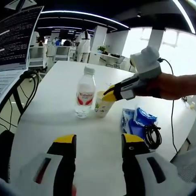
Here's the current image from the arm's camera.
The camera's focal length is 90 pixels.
**Question:** How far does the blue packet near (137,120) lie from the point of view of this shot? No need to be exact.
**Answer:** Approx. 12 inches

**Question:** Pick the farther one: the surface at (70,87) or the white table near (92,142).
**Answer:** The surface at (70,87)

**Question:** Out of the surface at (124,25) and the surface at (70,84), which is closer in?
**Answer:** The surface at (70,84)

**Question:** is the surface at (98,62) closer than 75 inches to the camera
**Answer:** No

**Question:** Estimate depth: the surface at (39,122). No need to be exact.
**Answer:** Approx. 9 inches

**Question:** Is the surface at (151,142) nearer to the camera than the surface at (139,59), or the other way round?
**Answer:** The surface at (139,59)

